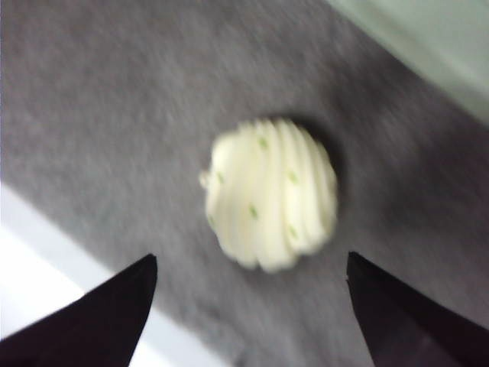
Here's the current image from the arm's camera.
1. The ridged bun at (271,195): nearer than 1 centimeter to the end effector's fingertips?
no
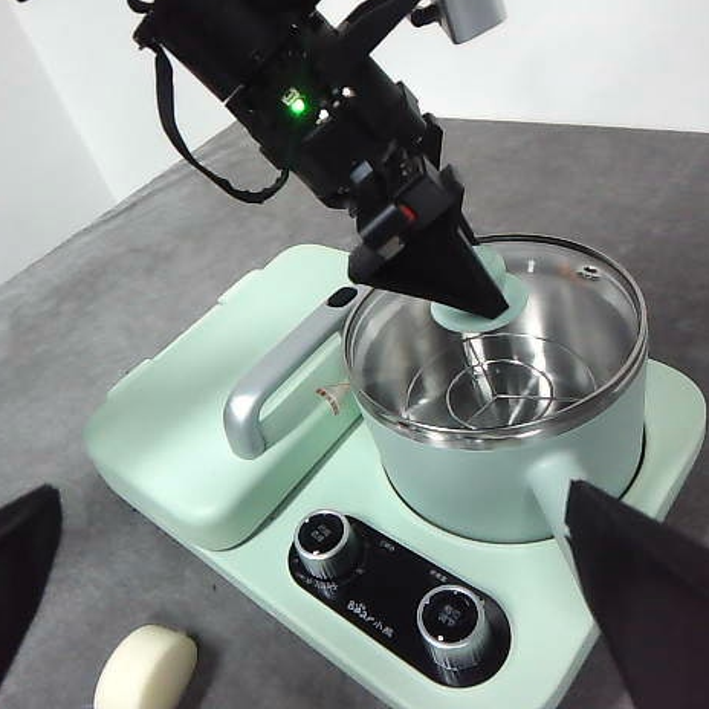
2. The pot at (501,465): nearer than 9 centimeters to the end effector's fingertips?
no
